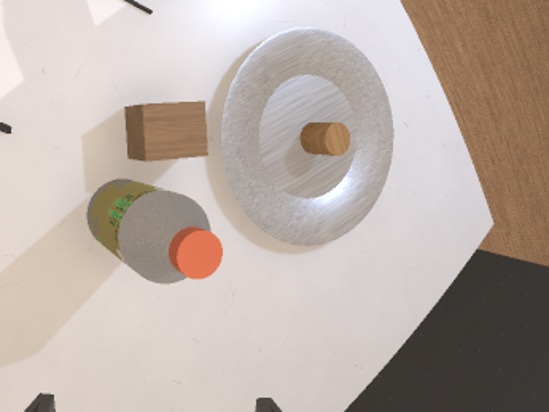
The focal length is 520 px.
depth separation the block at pixel 166,131 to the plate at pixel 276,120 = 10.7 cm
the bottle at pixel 155,231 depth value = 31.6 cm
the cylinder at pixel 325,139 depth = 49.2 cm
